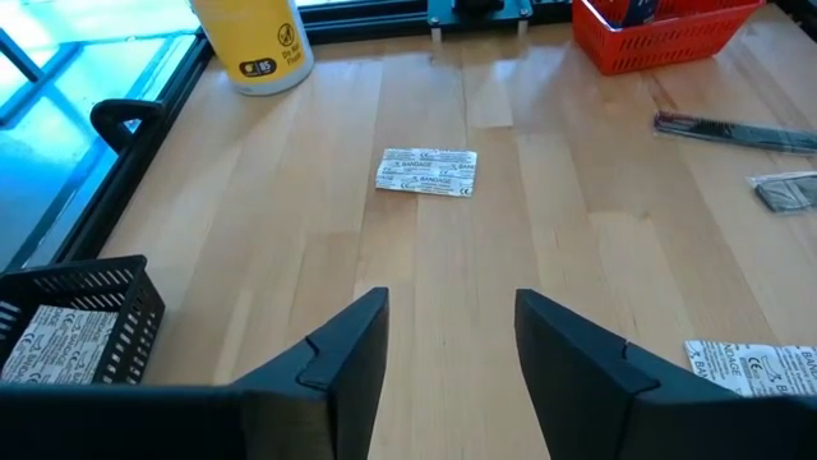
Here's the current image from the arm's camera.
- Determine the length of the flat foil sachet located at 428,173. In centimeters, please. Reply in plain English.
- The physical length of the flat foil sachet located at 428,173 comes to roughly 9.3cm.
